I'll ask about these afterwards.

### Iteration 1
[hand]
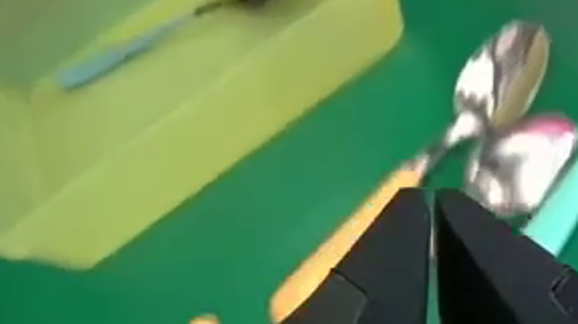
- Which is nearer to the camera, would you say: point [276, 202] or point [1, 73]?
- point [276, 202]
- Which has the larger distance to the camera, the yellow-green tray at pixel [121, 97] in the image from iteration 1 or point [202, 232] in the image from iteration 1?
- The yellow-green tray at pixel [121, 97] in the image from iteration 1, I'd say.
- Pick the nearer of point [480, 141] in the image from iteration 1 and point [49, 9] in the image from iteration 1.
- Point [480, 141] in the image from iteration 1 sits closer.

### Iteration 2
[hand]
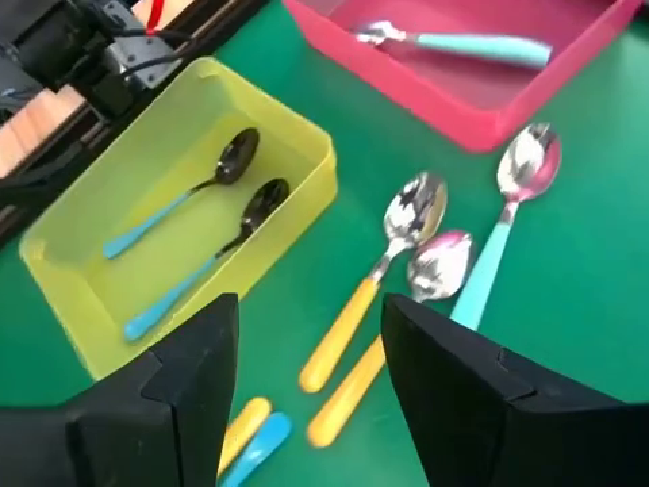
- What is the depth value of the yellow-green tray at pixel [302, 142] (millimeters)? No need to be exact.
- The yellow-green tray at pixel [302, 142] sits about 380 mm away.

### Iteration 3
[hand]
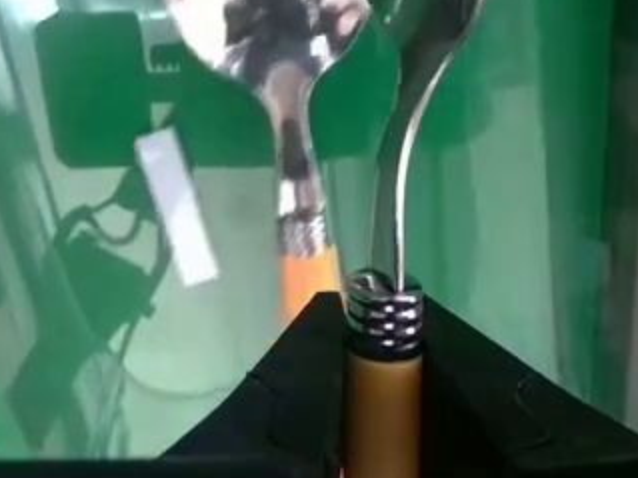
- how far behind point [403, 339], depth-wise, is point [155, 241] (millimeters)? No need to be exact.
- Depth difference is 74 mm.
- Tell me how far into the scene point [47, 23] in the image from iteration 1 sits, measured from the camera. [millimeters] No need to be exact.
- Somewhere near 460 mm.
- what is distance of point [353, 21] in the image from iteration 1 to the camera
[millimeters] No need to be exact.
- It's about 332 mm away.

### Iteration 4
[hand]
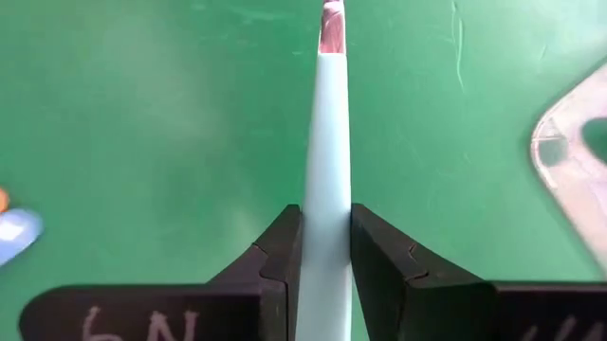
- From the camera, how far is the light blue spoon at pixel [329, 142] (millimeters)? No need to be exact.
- 98 mm.
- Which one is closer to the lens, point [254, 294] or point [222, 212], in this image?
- Point [254, 294], it seems.
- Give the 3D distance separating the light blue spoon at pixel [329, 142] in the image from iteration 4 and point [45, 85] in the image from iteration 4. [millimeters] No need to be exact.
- Approximately 157 mm.
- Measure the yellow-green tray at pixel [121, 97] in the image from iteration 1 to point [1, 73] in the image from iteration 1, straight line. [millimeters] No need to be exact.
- ~87 mm

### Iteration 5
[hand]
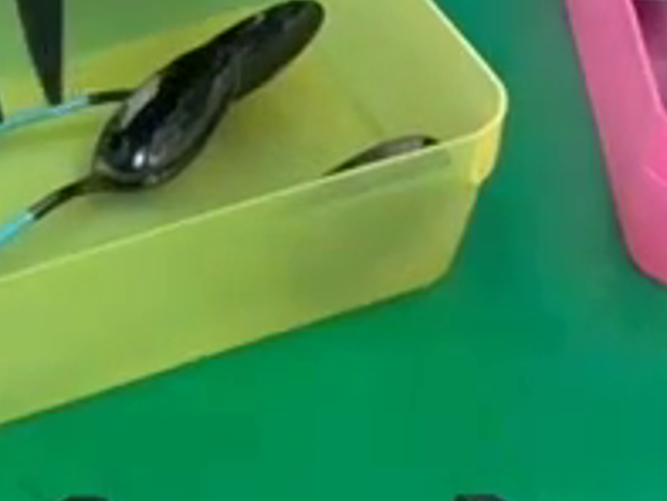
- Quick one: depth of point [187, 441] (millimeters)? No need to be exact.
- About 320 mm.
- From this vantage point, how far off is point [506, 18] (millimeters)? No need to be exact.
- It's 456 mm away.
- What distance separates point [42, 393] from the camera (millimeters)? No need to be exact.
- Around 318 mm.
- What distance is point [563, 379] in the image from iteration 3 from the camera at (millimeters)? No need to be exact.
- The depth is 187 mm.

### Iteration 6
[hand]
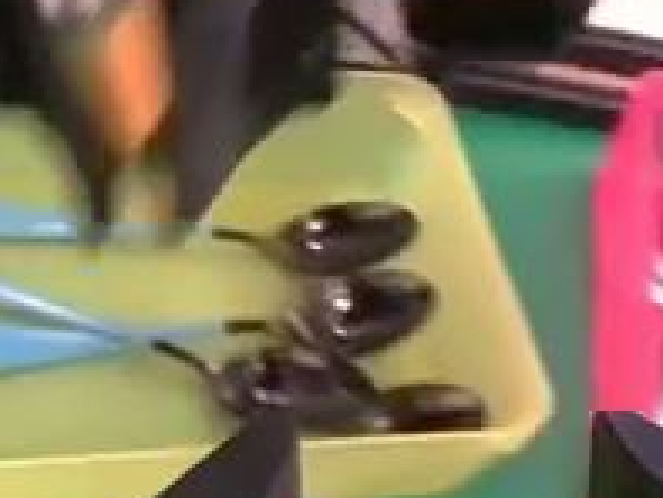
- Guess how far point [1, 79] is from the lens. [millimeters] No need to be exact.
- Its depth is about 223 mm.
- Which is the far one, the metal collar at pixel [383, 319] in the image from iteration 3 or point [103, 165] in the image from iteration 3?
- I'd go with point [103, 165] in the image from iteration 3.
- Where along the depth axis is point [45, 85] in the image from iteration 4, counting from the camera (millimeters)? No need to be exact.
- Roughly 158 mm.
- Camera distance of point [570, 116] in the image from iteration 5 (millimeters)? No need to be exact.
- The depth is 415 mm.
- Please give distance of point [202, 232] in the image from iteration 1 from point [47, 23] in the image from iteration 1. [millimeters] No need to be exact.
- roughly 197 mm
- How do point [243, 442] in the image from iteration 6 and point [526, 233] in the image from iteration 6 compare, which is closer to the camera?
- Point [243, 442] in the image from iteration 6 is nearer the lens.
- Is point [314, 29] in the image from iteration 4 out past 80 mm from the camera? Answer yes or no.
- Yes
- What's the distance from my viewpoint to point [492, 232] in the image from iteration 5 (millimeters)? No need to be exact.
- It's roughly 377 mm from the lens.
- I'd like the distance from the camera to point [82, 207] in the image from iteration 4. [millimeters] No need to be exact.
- Estimated at 163 mm.
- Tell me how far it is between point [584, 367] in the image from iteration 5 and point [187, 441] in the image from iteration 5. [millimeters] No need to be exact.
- I'd say 120 mm.
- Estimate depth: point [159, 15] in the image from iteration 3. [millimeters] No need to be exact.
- It's roughly 139 mm from the lens.
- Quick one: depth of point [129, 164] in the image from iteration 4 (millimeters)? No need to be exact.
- It's about 164 mm away.
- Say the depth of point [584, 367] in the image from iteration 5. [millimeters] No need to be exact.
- Maybe 339 mm.
